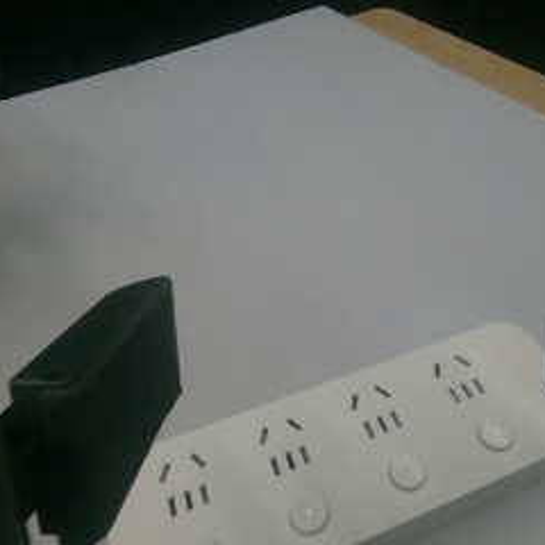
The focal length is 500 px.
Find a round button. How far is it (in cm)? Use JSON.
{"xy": [307, 507], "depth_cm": 18.9}
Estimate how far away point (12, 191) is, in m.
0.38
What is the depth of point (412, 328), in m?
0.29
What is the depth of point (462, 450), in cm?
20.4
